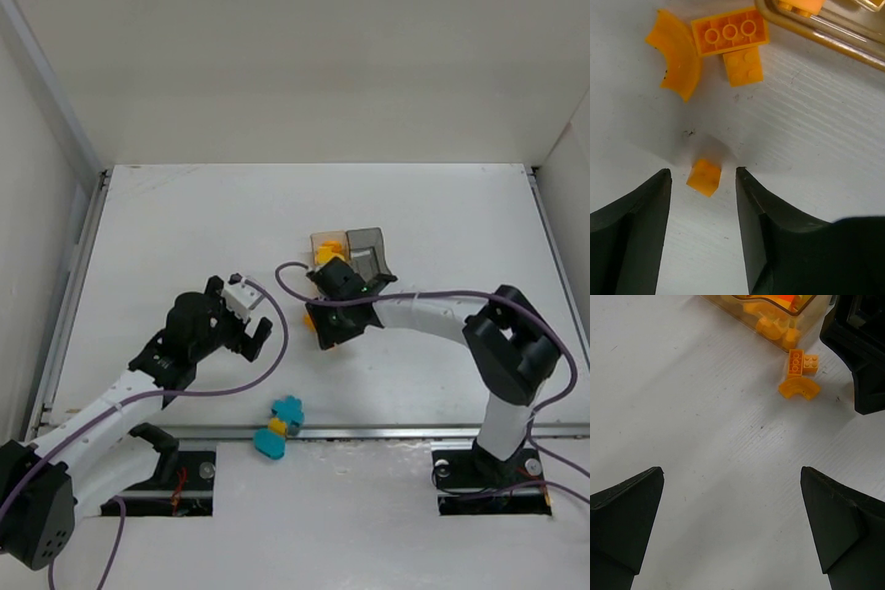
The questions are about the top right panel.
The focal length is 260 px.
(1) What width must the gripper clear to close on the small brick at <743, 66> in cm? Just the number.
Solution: 1.6
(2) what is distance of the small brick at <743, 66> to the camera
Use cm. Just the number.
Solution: 11.9
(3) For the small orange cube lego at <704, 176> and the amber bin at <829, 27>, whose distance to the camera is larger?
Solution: small orange cube lego
